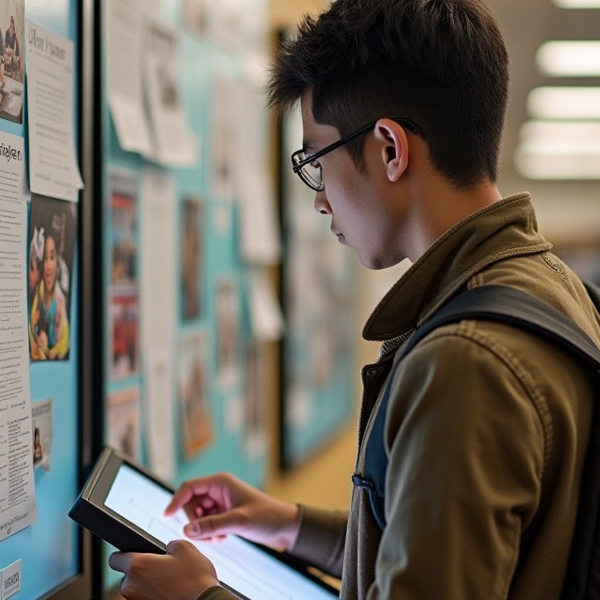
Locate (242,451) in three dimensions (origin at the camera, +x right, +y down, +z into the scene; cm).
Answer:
(-13, 34, 236)

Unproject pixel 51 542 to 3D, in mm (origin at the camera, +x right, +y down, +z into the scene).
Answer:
(-315, 308, 1331)

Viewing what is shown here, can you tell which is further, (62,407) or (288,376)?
(288,376)

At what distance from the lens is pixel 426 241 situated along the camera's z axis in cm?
115

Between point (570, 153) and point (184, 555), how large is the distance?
28.9 ft

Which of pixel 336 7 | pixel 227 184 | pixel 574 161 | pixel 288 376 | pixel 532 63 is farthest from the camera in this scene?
pixel 574 161

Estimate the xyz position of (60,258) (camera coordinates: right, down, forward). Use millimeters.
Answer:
(-304, -52, 1343)

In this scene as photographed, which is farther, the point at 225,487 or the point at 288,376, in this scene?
the point at 288,376

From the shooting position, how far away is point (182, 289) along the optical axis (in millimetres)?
1926

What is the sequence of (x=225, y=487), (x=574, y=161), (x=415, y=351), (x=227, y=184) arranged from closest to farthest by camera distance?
(x=415, y=351) → (x=225, y=487) → (x=227, y=184) → (x=574, y=161)

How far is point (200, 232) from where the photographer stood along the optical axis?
204 cm

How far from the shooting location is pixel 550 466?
99 centimetres

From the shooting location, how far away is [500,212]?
1.12m

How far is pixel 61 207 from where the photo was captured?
4.41 feet

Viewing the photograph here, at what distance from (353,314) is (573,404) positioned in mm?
3344

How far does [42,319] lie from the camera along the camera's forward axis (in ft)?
4.23

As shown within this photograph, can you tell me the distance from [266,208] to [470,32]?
1.48m

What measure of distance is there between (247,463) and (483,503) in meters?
1.54

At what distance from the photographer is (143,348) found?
1708mm

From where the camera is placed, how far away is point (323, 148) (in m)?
1.21

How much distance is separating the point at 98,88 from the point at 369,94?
504 mm

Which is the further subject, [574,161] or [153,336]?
[574,161]

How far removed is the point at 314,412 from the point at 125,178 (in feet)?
5.81
